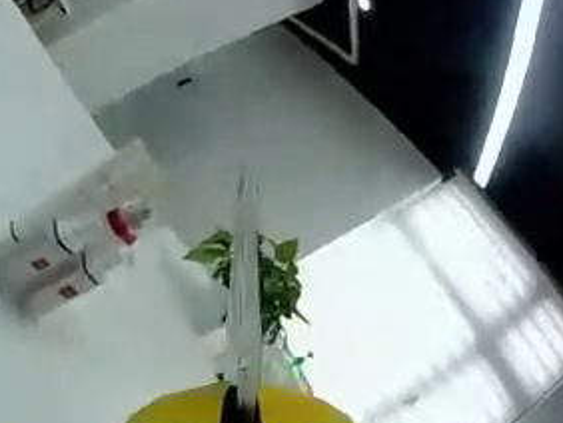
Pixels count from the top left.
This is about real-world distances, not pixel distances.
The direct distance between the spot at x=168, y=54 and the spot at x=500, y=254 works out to 9.0 feet.
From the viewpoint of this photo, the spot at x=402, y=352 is 8.1 feet away.
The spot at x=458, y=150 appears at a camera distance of 10.3 feet.
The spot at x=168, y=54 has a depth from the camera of 9.1 feet.
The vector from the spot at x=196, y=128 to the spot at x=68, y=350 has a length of 10.4 feet.
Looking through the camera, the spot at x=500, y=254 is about 8.8 feet away.
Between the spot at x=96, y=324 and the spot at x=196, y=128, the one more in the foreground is the spot at x=96, y=324.
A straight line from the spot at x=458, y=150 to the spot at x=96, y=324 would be 10.4 feet long.
